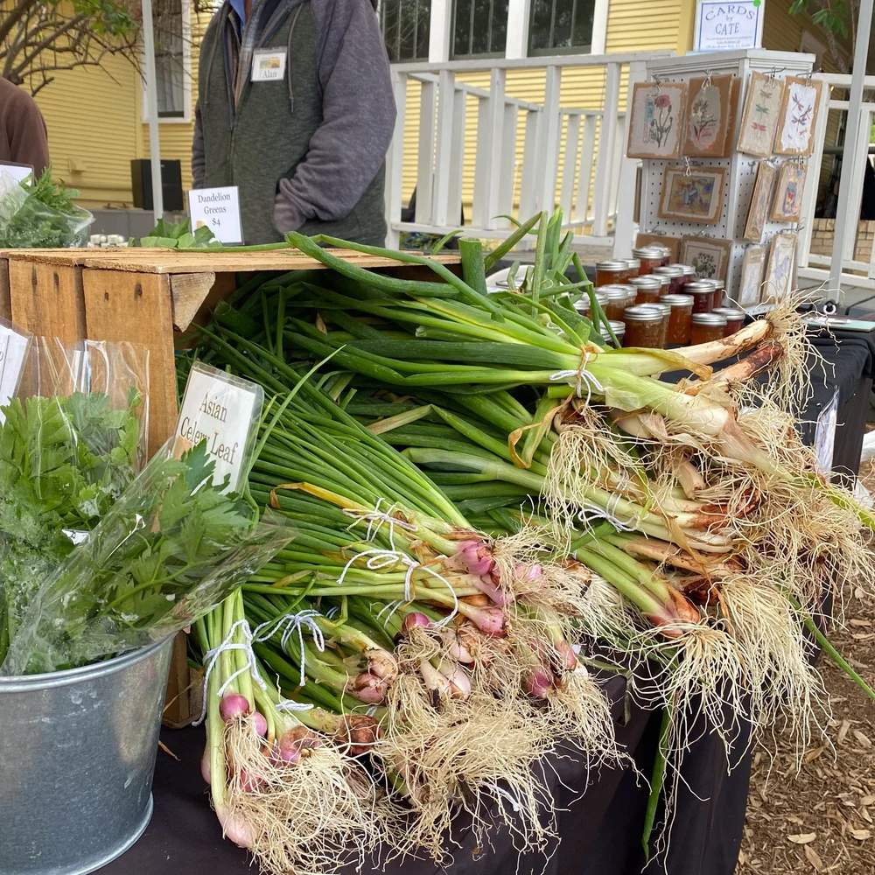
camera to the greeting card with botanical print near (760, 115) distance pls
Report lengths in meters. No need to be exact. Roughly 2.54 m
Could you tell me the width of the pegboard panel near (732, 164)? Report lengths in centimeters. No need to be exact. Roughly 31 cm
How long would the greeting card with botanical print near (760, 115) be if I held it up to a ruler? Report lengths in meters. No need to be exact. Roughly 0.16 m
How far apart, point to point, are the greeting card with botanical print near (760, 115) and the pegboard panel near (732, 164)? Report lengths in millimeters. Roughly 113 mm
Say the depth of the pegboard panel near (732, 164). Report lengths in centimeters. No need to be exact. Roughly 254 cm
